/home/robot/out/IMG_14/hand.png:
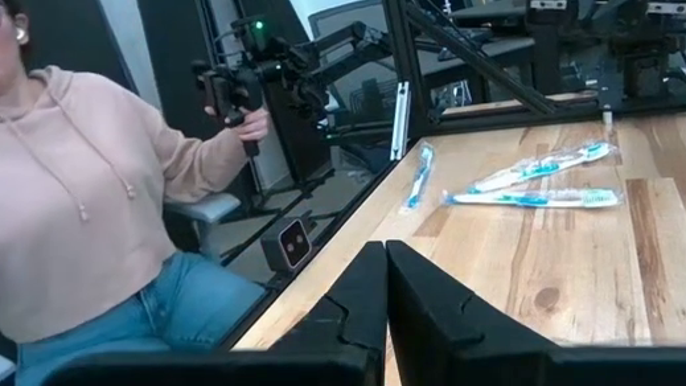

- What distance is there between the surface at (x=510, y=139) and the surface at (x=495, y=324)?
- 67.4 cm
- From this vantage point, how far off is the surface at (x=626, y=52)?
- 62.1 cm
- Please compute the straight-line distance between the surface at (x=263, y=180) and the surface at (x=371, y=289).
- 323.9 cm
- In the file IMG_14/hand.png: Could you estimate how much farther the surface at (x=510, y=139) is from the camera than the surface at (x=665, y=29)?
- 21.7 cm
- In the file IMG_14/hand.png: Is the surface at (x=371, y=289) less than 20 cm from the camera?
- yes
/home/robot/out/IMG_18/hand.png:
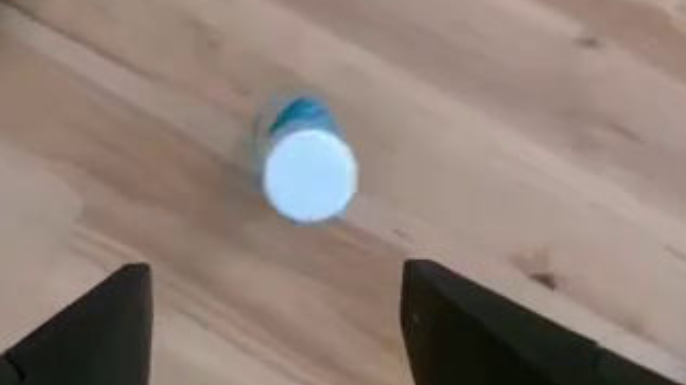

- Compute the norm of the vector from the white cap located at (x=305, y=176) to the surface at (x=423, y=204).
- 10.5 cm
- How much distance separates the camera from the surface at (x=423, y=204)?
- 26.8 cm
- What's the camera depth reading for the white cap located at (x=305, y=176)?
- 16.9 cm
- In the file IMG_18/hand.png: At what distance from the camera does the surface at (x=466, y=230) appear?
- 27.2 cm
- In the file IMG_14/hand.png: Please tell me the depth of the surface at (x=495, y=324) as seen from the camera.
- 6.4 cm
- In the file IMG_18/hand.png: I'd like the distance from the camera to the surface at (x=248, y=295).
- 26.3 cm
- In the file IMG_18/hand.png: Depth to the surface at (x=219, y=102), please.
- 24.9 cm
